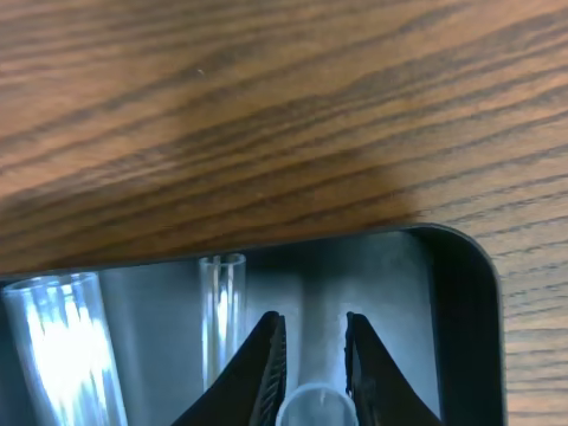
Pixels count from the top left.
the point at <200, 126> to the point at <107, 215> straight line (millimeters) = 53
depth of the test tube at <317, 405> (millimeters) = 165
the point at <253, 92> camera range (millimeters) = 149
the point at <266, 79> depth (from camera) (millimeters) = 148
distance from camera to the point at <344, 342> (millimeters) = 159
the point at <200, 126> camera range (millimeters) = 153
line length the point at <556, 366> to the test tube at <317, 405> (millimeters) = 101
